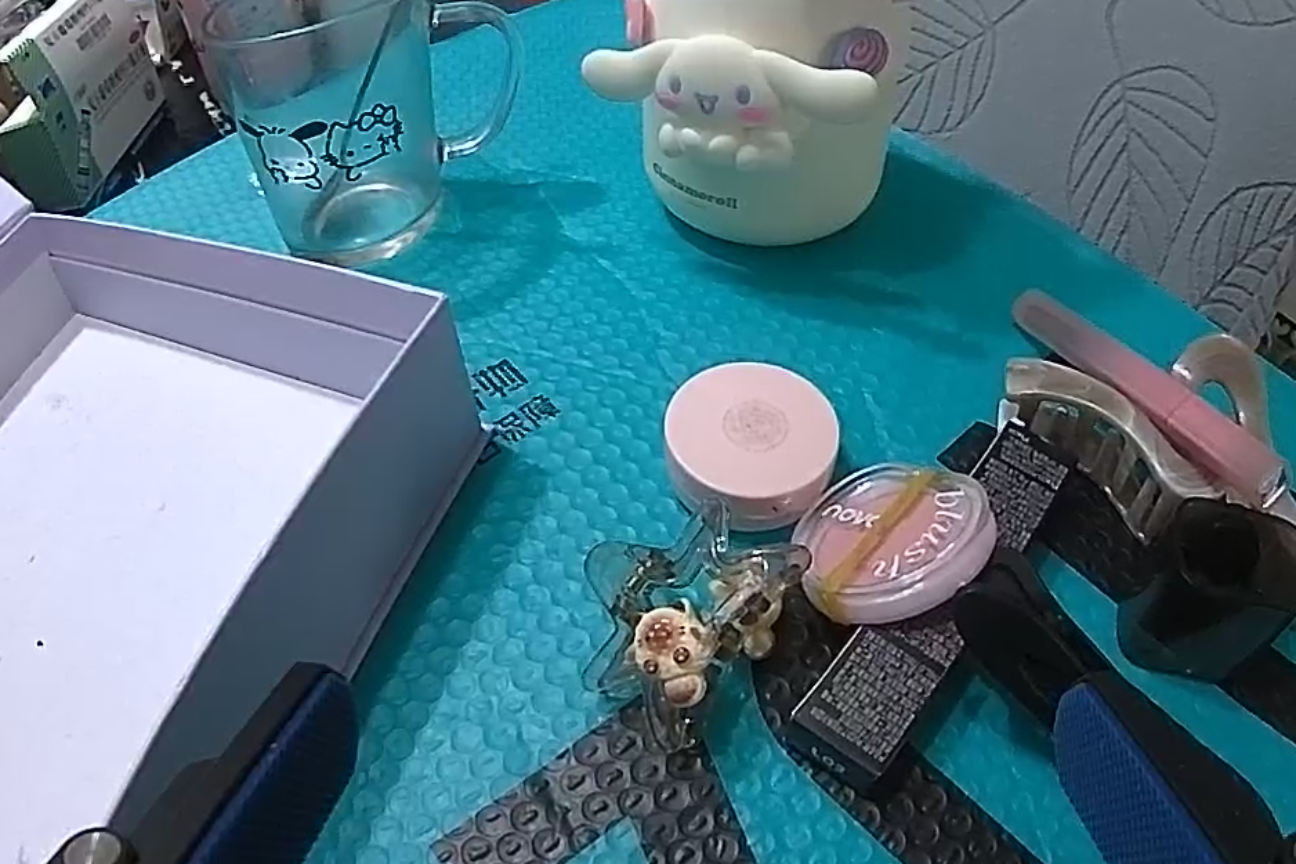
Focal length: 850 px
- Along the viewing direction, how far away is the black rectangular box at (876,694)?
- Around 19.0 centimeters
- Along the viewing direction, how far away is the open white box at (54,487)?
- Around 24.2 centimeters
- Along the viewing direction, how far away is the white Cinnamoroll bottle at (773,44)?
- Around 24.9 centimeters
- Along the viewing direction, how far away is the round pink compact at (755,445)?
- Around 23.6 centimeters
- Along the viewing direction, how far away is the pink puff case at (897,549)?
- Around 20.6 centimeters
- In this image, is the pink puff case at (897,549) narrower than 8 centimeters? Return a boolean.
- True
